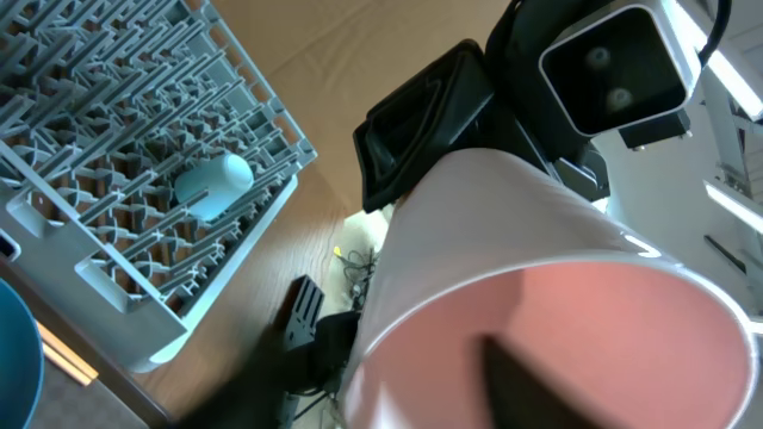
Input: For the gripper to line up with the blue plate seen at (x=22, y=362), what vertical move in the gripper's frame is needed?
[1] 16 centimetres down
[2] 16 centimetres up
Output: [1] 16 centimetres down
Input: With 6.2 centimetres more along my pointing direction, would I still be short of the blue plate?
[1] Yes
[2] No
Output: [1] Yes
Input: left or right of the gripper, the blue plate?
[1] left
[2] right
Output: [1] left
